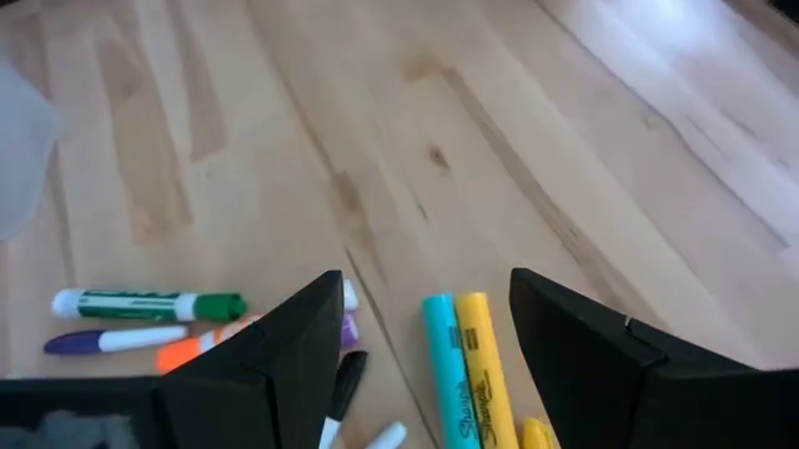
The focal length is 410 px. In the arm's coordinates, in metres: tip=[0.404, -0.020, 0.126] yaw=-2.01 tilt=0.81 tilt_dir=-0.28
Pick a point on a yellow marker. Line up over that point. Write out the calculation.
Yellow marker: pixel (483, 366)
Going straight down, the gripper lands at: (453, 348)
Error right in the picture ~ 0.015 m
Error up in the picture ~ -0.009 m
Picture right, in the arm's axes = (cos(yaw), sin(yaw)) = (cos(-2.01), sin(-2.01)) = (-0.425, -0.905)
Picture up, in the arm's axes = (-sin(yaw), cos(yaw)) = (0.905, -0.425)
Move = error right * picture right + error up * picture up = 0.015 * (-0.425, -0.905) + (-0.009) * (0.905, -0.425) = (-0.015, -0.010) m
Target = tip + move = (0.404, -0.020) + (-0.015, -0.010) = (0.389, -0.030) m
Length of the move = sqrt((-0.015)**2 + (-0.010)**2) = 0.018 m
Lined up already (within 0.02 m)? 0.018 < 0.02, so yes
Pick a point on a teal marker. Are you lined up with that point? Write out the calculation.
Teal marker: pixel (453, 392)
Going straight down, the gripper lands at: (453, 348)
Error right in the picture ~ -0.001 m
Error up in the picture ~ -0.021 m
Picture right, in the arm's axes = (cos(yaw), sin(yaw)) = (cos(-2.01), sin(-2.01)) = (-0.425, -0.905)
Picture up, in the arm's axes = (-sin(yaw), cos(yaw)) = (0.905, -0.425)
Move = error right * picture right + error up * picture up = -0.001 * (-0.425, -0.905) + (-0.021) * (0.905, -0.425) = (-0.019, 0.010) m
Target = tip + move = (0.404, -0.020) + (-0.019, 0.010) = (0.385, -0.010) m
Length of the move = sqrt((-0.019)**2 + 0.010**2) = 0.021 m
Lined up (within 0.02 m)? 0.021 >= 0.02, so no
